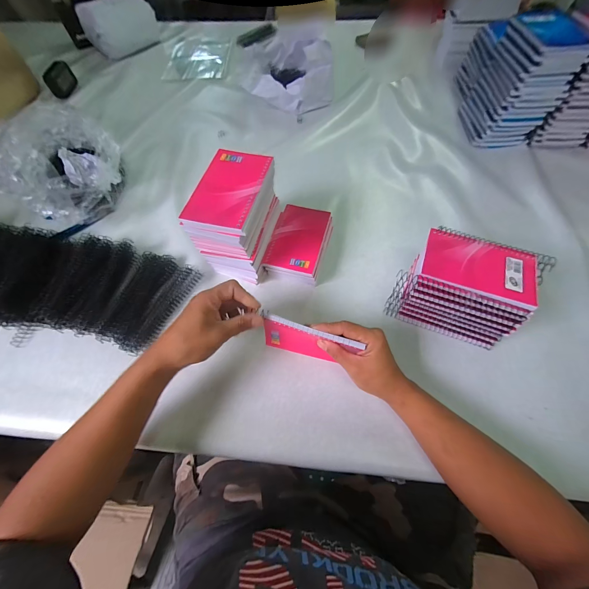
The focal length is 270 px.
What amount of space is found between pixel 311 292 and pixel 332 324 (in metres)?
0.11

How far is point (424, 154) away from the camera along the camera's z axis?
580 millimetres

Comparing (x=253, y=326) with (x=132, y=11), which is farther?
(x=132, y=11)

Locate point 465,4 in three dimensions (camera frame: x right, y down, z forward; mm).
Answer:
(403, -683, 625)

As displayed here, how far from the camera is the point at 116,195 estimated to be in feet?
1.74

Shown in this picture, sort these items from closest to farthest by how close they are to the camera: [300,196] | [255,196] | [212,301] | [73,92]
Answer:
[212,301] → [255,196] → [300,196] → [73,92]

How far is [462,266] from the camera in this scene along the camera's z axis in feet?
1.10

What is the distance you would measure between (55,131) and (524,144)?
94.3cm

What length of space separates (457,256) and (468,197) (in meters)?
0.26

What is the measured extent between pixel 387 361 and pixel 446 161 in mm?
484

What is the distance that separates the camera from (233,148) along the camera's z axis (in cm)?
60.2

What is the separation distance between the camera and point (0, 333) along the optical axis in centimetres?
40.5

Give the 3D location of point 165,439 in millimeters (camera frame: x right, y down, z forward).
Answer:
(-161, 180, 331)

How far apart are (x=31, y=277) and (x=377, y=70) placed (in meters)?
1.06

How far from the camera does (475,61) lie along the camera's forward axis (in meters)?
0.60

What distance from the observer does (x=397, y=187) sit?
1.748 ft

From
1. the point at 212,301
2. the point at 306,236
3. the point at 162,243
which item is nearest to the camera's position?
the point at 212,301

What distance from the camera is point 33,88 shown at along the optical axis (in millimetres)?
653

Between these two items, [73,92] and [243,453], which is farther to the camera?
[73,92]

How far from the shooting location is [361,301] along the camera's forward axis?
416 mm

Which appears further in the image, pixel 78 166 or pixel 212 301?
pixel 78 166

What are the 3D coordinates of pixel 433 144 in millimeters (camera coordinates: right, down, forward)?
(309, -335, 591)

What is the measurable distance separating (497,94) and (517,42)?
0.238ft
